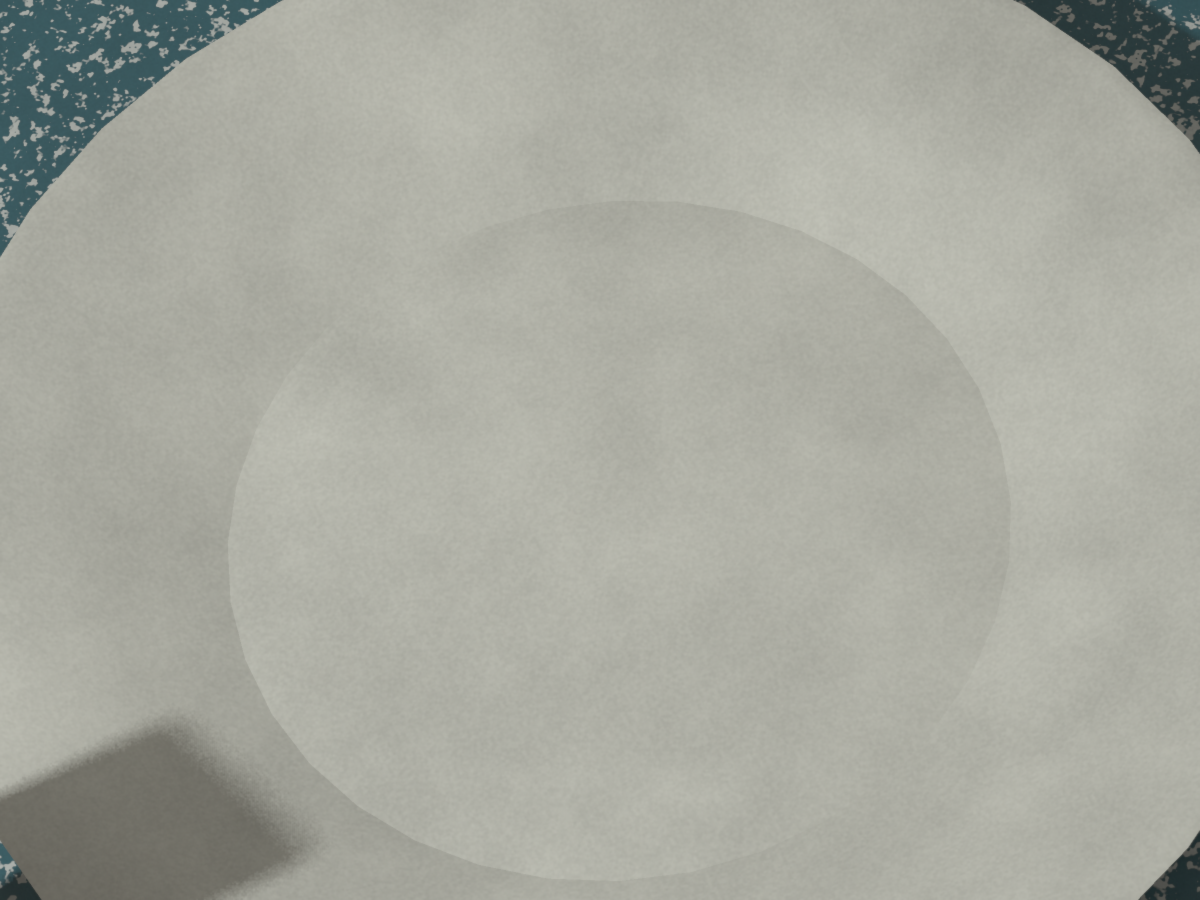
Question: what depth is the spot at pixel (829, 716) at
Round it. Spell it out.
Answer: Twenty-four inches.

Question: What distance is there between the spot at pixel (829, 716) and the spot at pixel (526, 860)? Round it. Spell it out.
Answer: Two inches.

Question: From this vantage point, how far off is the spot at pixel (497, 525)? Round it. Spell it out.
Answer: Twenty-four inches.

Question: what is distance of the spot at pixel (389, 782) to the camera
Round it. Spell it out.
Answer: Twenty-four inches.

